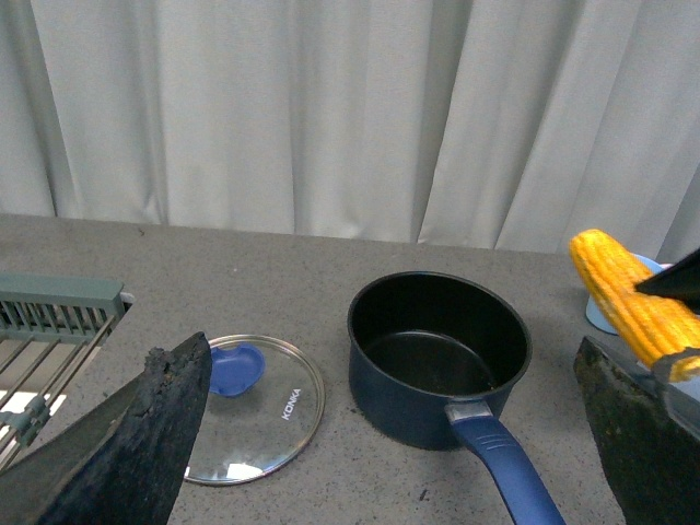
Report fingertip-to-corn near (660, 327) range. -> Estimated at 245 millimeters.
